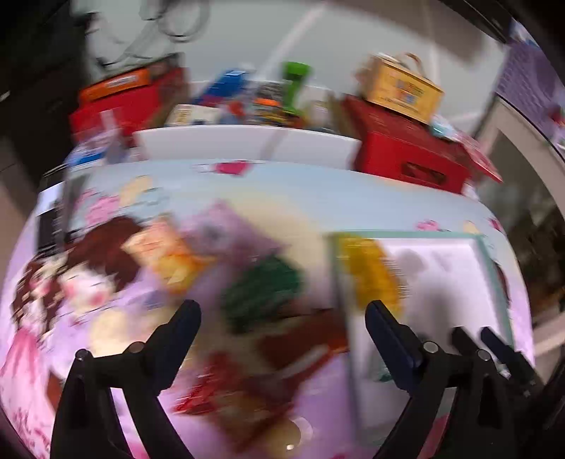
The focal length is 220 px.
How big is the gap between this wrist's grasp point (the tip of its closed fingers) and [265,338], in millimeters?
61

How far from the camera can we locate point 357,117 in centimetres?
41.0

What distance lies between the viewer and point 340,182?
0.322m

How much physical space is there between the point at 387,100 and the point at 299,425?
0.655 m

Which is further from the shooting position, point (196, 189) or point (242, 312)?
point (196, 189)

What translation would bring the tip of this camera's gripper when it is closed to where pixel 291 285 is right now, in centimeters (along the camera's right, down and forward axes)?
(0.9, 0.0, 4.6)

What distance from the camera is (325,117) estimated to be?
0.375 meters

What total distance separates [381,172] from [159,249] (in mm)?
419

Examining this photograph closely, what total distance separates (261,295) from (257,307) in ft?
0.035

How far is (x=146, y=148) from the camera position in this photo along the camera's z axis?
0.329 meters

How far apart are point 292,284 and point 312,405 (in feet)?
0.389

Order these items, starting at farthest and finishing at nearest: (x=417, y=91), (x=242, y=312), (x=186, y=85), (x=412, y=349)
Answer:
(x=186, y=85), (x=417, y=91), (x=242, y=312), (x=412, y=349)

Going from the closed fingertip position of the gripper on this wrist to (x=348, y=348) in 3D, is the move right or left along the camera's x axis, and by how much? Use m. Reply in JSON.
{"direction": "right", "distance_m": 0.062}

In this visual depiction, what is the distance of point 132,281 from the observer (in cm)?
19.7

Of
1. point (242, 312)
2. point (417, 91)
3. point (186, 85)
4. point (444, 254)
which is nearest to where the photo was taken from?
point (242, 312)

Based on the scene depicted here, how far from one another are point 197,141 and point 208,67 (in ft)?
1.143

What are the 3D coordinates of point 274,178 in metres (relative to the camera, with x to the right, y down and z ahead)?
(-0.010, -0.094, 0.306)

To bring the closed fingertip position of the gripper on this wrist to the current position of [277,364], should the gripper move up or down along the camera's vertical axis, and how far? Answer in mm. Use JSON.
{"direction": "down", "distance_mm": 62}

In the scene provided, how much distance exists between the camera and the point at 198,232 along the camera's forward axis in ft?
0.703

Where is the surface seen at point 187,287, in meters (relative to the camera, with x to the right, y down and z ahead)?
(-0.090, 0.043, 0.191)

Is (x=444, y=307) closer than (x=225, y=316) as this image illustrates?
No

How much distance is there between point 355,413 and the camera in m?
0.153

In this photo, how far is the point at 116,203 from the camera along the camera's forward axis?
25.1 centimetres

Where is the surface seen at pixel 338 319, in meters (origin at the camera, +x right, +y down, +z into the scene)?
(0.052, 0.069, 0.185)

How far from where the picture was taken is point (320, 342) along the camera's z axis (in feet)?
0.544

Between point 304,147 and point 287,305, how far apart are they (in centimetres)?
27.2

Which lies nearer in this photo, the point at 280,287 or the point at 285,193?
the point at 280,287
